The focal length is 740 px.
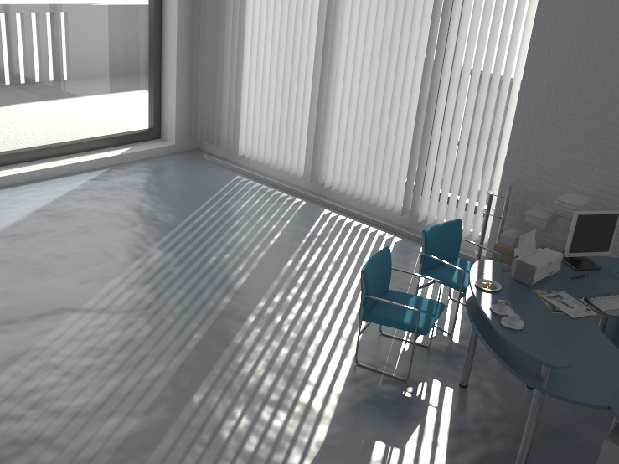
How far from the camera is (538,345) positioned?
3728 millimetres

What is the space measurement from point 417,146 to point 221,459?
4055 mm

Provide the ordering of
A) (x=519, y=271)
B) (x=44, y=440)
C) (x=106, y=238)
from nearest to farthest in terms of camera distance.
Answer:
1. (x=44, y=440)
2. (x=519, y=271)
3. (x=106, y=238)

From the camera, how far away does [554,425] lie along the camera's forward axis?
4.62 metres

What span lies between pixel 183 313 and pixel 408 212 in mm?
2851

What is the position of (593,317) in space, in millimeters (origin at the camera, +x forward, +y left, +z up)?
(6060, -2373, -716)

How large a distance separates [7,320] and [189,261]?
159cm

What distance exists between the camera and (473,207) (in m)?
6.97

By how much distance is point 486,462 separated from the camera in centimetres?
422

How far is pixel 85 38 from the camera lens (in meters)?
8.14

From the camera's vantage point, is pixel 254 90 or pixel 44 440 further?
pixel 254 90

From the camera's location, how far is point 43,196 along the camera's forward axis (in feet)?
24.4

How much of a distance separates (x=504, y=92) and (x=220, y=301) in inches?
120

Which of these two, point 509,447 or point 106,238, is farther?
point 106,238

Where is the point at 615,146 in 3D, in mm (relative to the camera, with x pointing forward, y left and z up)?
(5819, -2434, 679)

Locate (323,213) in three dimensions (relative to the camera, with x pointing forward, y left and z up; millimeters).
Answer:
(7703, -150, 185)

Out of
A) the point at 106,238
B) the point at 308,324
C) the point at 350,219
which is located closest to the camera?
the point at 308,324

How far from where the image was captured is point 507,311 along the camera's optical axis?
159 inches

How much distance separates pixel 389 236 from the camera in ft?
23.9

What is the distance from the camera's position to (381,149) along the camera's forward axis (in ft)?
24.5

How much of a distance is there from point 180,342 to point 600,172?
3569mm

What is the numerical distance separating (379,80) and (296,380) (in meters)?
3.51

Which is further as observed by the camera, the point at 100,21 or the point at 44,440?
the point at 100,21
